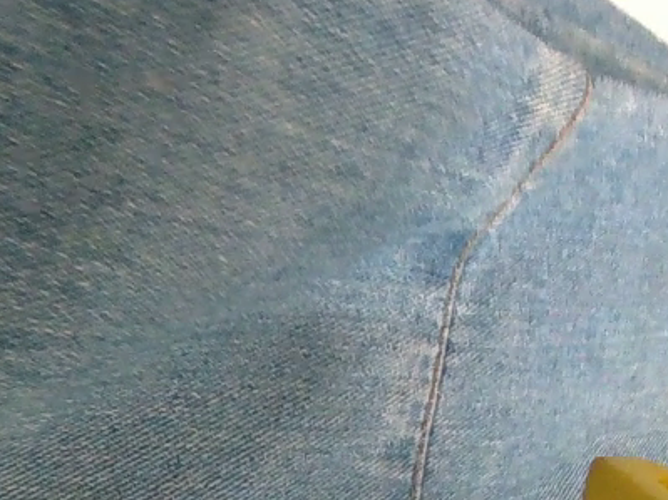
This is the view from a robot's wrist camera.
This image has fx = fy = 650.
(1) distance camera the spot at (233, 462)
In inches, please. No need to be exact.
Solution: It's roughly 4 in from the lens.
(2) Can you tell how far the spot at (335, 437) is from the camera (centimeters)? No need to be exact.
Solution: Its depth is about 12 cm.
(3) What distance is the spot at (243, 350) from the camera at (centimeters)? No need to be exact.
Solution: That's 11 cm.
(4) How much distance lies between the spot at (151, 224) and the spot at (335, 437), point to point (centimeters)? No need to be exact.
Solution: Approximately 5 cm.
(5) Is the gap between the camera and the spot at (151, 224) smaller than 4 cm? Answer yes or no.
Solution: no
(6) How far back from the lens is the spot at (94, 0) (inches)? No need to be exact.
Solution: Somewhere near 4 in.
